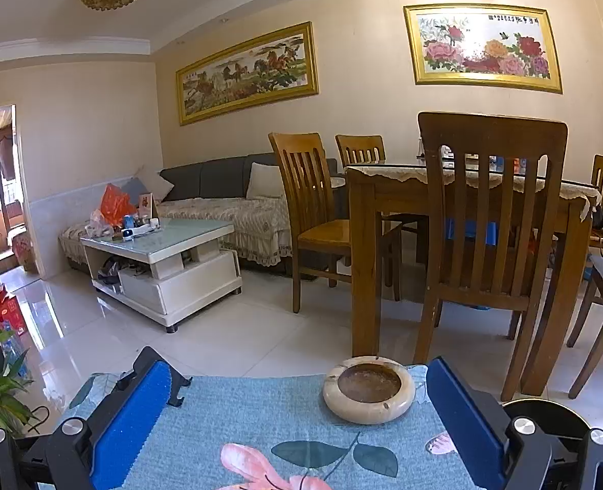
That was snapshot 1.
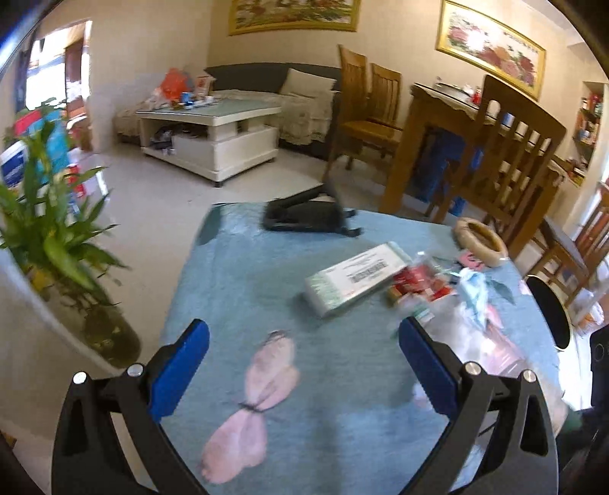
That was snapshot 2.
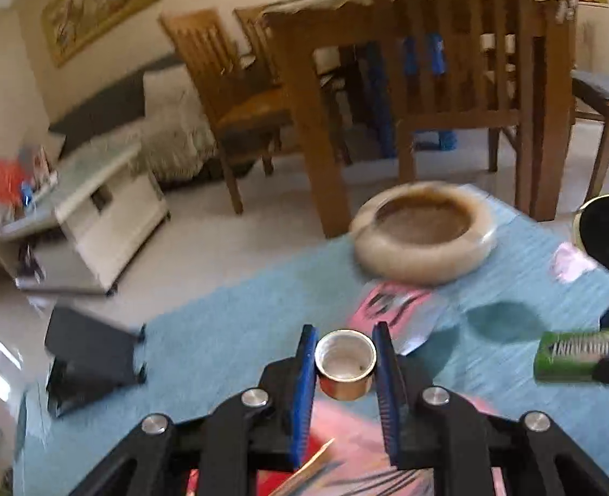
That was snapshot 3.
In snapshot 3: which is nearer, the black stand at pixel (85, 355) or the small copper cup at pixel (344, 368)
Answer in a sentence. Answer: Between the black stand at pixel (85, 355) and the small copper cup at pixel (344, 368), the one more in the foreground is the small copper cup.
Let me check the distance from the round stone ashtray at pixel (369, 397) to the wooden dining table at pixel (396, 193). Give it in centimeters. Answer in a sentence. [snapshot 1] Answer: Between the round stone ashtray at pixel (369, 397) and the wooden dining table at pixel (396, 193), the distance is 69 cm.
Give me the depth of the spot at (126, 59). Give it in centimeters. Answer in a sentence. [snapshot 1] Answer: In camera coordinates, the spot at (126, 59) has a depth of 297 cm.
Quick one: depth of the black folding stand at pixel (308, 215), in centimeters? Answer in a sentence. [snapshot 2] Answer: In camera coordinates, the black folding stand at pixel (308, 215) has a depth of 36 cm.
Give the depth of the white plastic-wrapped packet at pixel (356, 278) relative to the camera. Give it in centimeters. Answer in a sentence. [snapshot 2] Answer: The estimated depth of the white plastic-wrapped packet at pixel (356, 278) from the camera is 27 cm.
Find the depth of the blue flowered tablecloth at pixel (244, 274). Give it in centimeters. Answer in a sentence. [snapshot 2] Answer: Relative to the camera, the blue flowered tablecloth at pixel (244, 274) sits at a depth of 28 cm.
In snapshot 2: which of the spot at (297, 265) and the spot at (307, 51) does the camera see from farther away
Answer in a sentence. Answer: Of the spot at (297, 265) and the spot at (307, 51), the one sitting further away is the spot at (307, 51).
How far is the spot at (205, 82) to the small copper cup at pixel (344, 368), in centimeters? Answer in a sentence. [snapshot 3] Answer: The direct distance between the spot at (205, 82) and the small copper cup at pixel (344, 368) works out to 131 cm.
